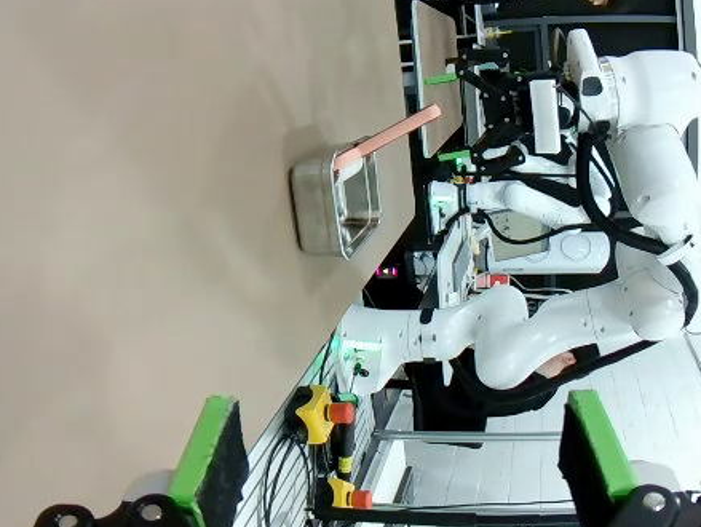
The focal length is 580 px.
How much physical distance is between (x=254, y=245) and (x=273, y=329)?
9.3cm

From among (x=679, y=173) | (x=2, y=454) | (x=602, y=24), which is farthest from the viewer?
(x=602, y=24)

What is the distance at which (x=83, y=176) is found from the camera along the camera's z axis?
1.112 ft

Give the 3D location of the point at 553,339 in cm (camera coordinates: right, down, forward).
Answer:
(36.1, 13.8, 99.0)

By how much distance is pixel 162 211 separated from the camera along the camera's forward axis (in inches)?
16.59

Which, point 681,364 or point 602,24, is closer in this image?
point 681,364

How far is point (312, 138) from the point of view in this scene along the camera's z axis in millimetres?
709

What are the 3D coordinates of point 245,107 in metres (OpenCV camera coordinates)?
(-0.104, -0.150, 0.544)

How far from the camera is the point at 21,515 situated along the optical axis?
0.885 ft

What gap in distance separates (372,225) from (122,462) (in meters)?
0.488

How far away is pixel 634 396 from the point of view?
343.1cm

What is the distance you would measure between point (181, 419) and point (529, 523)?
61.8 centimetres

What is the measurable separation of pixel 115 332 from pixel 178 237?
0.332 ft

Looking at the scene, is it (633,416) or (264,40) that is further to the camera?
(633,416)

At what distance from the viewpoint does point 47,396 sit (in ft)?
0.995

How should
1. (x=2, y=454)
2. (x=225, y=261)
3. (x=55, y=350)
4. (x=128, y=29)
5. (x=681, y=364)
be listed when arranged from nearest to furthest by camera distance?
1. (x=2, y=454)
2. (x=55, y=350)
3. (x=128, y=29)
4. (x=225, y=261)
5. (x=681, y=364)

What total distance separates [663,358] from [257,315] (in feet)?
13.054

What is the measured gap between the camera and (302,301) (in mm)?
675

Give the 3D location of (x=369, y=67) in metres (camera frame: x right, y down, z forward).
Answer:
(0.030, -0.338, 0.966)

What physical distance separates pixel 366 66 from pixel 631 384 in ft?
11.244

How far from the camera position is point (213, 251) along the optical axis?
0.489m

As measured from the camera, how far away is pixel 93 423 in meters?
0.338

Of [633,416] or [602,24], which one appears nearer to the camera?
[633,416]
